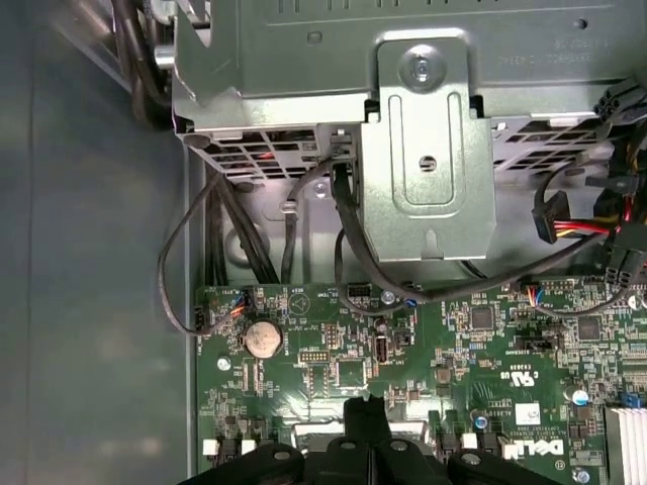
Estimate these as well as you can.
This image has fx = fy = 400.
Of the metal drive cage seen at (425, 152) and the coin battery seen at (264, 338), the camera is farther from the coin battery.
The metal drive cage seen at (425, 152) lies at a distance from the coin battery seen at (264, 338) of about 13.3 centimetres.
From the viewpoint of this photo, the point at (119, 100) is 16.2 centimetres away.
The Euclidean distance from the point at (418, 90) to the point at (182, 95) measures 9.1 centimetres.
The distance from the camera to the point at (163, 241) is 19.9 centimetres.
